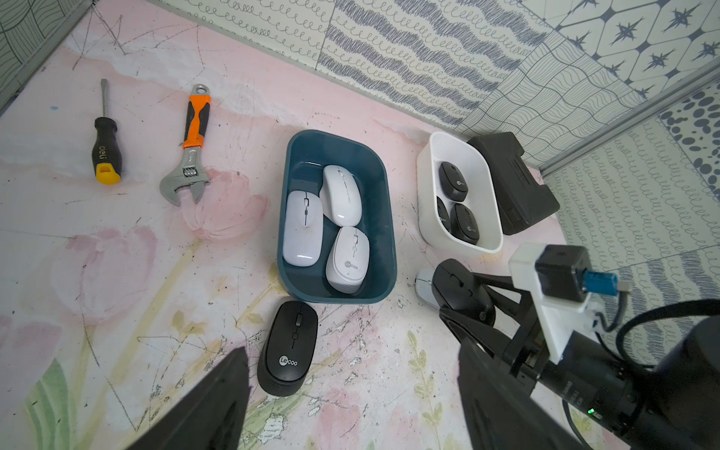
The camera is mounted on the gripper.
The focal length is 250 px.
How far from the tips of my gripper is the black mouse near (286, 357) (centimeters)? 22.7 cm
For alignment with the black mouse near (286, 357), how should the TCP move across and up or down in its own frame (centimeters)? left: 7.8 cm, down: 17.2 cm
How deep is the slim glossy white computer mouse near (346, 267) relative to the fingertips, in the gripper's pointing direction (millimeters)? 229 mm
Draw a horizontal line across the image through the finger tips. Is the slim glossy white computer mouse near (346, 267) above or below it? above
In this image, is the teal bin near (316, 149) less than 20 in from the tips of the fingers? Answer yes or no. yes
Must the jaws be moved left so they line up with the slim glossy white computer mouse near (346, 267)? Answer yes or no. yes
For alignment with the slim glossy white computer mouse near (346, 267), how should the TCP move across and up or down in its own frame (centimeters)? left: 1.2 cm, down: 13.2 cm
